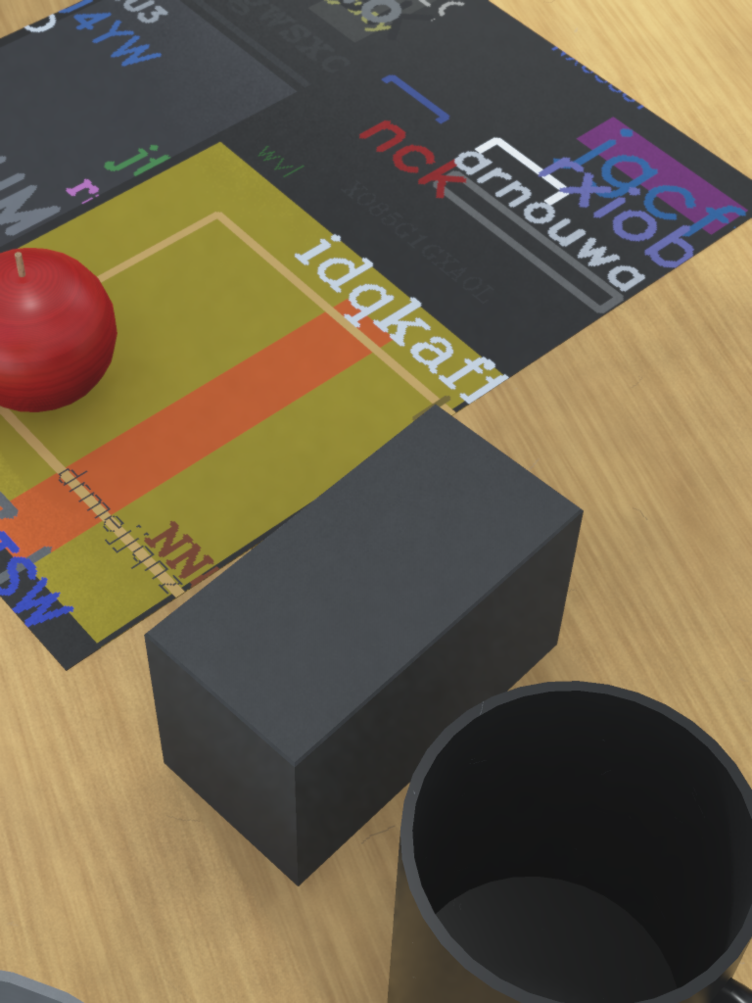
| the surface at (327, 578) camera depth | 505 mm |
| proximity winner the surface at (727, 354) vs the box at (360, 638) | the box at (360, 638) |
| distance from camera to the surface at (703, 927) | 470 mm |
